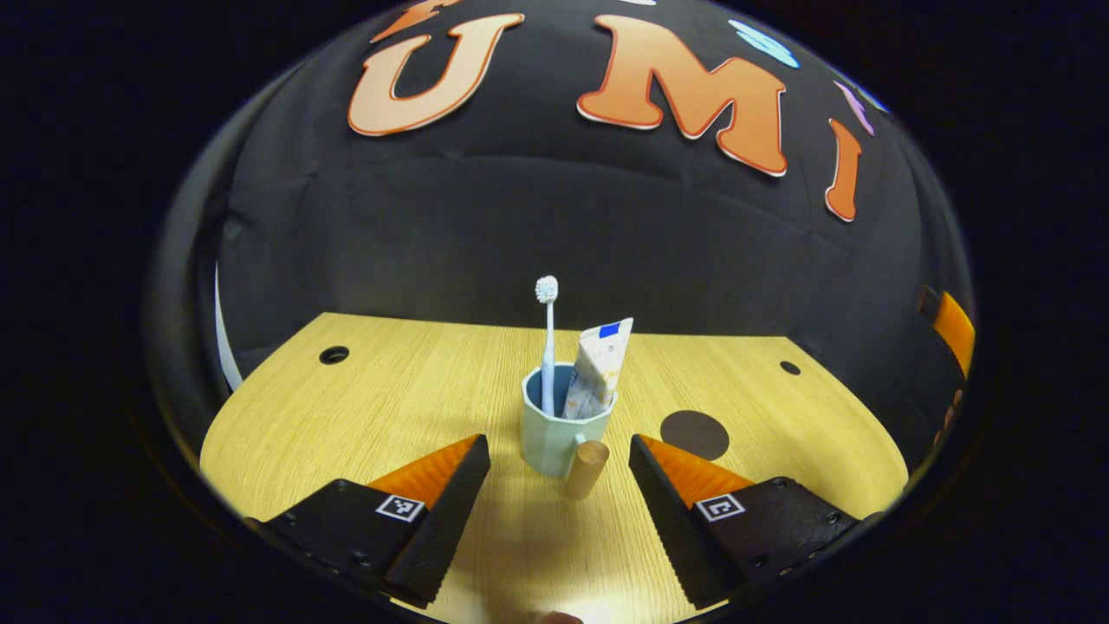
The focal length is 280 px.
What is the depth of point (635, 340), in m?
0.514
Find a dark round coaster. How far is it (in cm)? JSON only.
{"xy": [695, 432], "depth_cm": 29.2}
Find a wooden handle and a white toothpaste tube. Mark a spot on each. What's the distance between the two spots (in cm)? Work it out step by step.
Wooden handle: pixel (591, 456), depth ≈ 15.4 cm
White toothpaste tube: pixel (602, 345), depth ≈ 17.5 cm
Gap across the image ≈ 8.0 cm
Depth gap = 17.5 - 15.4 = 2.1 cm
Distance = √(gap across the image² + depth gap²) = √(8.0² + 2.1²) = 8.3 cm
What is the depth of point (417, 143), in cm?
30.9
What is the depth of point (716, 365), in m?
0.445
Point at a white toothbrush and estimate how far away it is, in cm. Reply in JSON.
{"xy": [548, 284], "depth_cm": 21.4}
